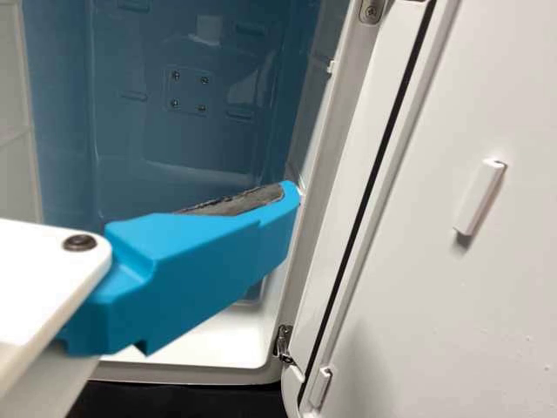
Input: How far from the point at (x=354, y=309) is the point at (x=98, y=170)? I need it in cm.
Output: 34.8
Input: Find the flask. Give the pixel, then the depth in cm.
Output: No flask visible.
